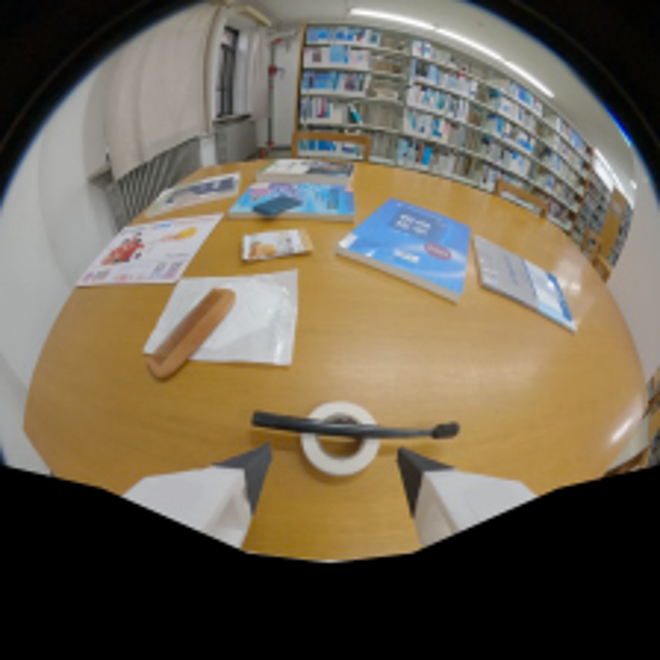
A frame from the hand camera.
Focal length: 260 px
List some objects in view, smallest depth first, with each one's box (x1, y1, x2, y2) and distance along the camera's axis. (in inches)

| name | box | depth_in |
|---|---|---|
| white tape roll | [301, 401, 380, 477] | 7.4 |
| black toothbrush | [250, 412, 460, 439] | 7.7 |
| brown wooden comb | [147, 289, 236, 380] | 10.9 |
| white paper sheet | [144, 271, 298, 365] | 11.3 |
| gray book | [474, 236, 578, 333] | 15.7 |
| blue book | [336, 197, 471, 303] | 16.3 |
| dark blue object | [253, 197, 301, 218] | 18.0 |
| blue book | [227, 183, 354, 221] | 19.4 |
| wooden chair | [292, 133, 371, 162] | 37.5 |

